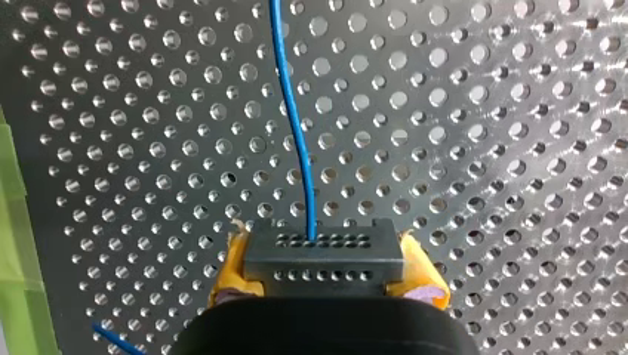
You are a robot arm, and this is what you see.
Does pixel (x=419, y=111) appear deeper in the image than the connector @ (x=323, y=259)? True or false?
true
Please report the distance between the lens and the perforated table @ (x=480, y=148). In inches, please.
9.4 in
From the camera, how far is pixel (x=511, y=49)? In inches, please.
8.7 in
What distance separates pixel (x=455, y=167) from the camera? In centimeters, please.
24.3 cm
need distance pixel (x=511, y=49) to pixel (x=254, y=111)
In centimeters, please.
13.7 cm
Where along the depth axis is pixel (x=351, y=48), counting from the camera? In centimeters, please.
23.1 cm
